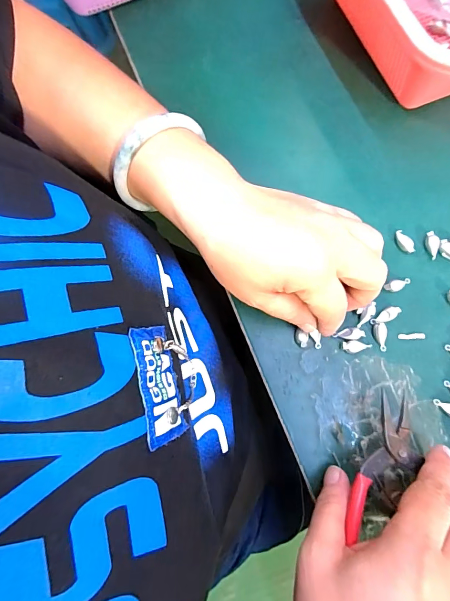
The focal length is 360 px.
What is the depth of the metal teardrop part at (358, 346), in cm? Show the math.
Opposite edges: (341, 346), (371, 346)
Actual size ≈ 2.1 cm
Apparent size = 371 - 341 = 30 px
Distance from the camera = focal length × actual size / apparent size = 360 × 2.1 / 30 = 25.2 cm
